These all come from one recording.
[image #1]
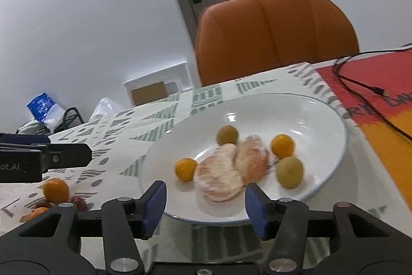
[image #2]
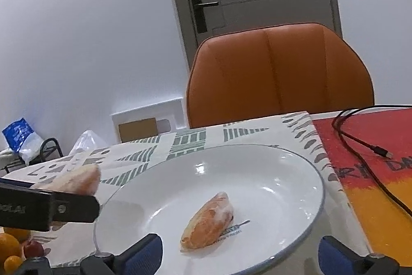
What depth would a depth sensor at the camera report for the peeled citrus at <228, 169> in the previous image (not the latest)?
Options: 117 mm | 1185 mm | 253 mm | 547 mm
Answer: 253 mm
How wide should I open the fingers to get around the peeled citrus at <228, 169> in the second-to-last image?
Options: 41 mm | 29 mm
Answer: 41 mm
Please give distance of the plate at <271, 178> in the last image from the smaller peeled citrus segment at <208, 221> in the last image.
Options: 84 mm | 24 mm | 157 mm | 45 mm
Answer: 84 mm
